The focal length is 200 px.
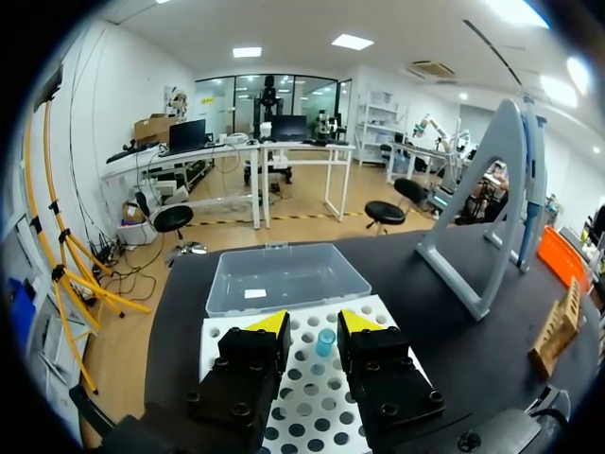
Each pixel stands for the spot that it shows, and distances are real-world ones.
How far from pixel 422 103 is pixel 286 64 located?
12.193 feet

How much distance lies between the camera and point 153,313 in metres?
0.883

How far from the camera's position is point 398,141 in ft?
14.327

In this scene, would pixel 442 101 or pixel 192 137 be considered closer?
pixel 192 137

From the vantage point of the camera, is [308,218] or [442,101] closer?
[308,218]

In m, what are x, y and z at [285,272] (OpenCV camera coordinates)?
(-0.030, 0.041, 0.226)

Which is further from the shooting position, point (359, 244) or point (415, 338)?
point (359, 244)

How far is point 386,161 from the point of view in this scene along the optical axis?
4.097 metres

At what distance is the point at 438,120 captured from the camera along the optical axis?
4184 mm

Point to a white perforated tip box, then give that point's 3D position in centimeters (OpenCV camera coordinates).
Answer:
[311,407], at (-0.1, 8.6, 7.5)

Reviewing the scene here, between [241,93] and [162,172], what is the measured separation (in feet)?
11.612

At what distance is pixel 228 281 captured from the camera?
0.204 meters

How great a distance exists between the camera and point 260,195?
7.329 ft

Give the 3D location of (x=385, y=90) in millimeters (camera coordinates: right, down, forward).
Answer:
(1721, -3471, 3597)

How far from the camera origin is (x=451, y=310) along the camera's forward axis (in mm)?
203

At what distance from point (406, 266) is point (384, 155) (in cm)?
459.6

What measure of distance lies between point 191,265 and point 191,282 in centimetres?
3.5

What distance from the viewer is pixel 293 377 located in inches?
3.66
